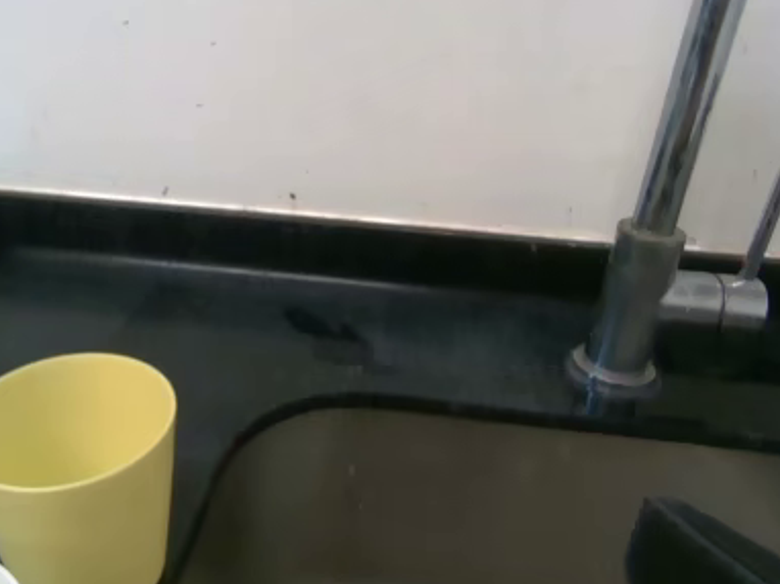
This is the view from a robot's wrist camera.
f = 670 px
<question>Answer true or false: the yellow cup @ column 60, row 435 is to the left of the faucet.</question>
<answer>true</answer>
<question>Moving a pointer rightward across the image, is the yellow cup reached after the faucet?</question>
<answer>no</answer>
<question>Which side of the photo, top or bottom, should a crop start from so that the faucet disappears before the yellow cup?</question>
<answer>top</answer>
